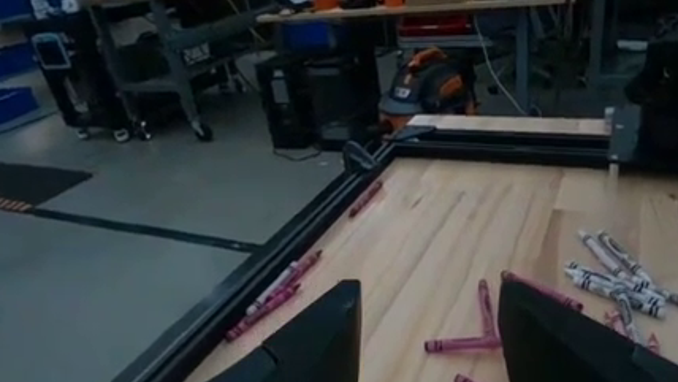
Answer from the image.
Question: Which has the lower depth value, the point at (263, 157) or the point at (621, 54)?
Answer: It's the point at (621, 54).

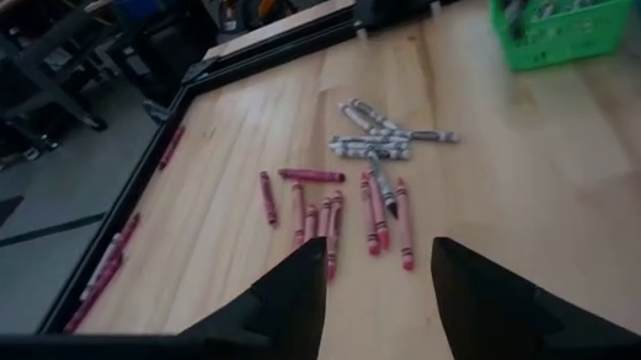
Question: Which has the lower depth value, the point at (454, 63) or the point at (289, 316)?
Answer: It's the point at (289, 316).

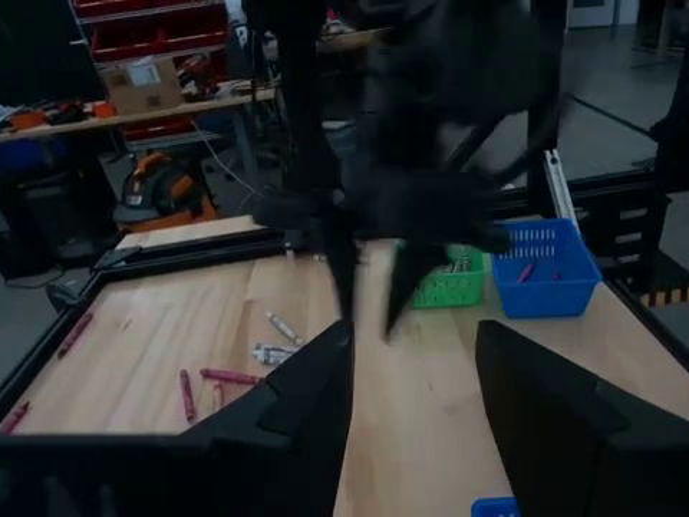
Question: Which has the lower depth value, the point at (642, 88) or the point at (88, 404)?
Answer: It's the point at (88, 404).

